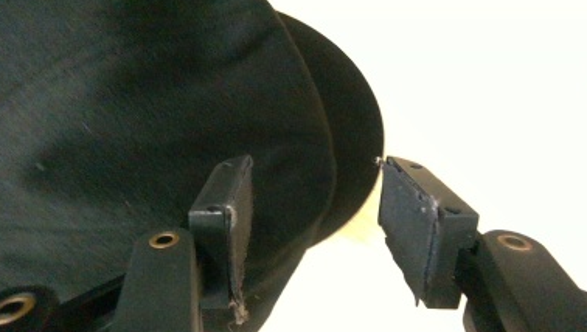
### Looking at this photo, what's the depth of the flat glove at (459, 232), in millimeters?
not in view

### How far does the spot at (497, 36) lie from the point of view of this shot, in millimeters?
around 307 mm

### Estimate the distance that separates the spot at (106, 129) and the spot at (575, 179). Give it in millimeters.
around 349 mm

### Can you see the cap?
yes

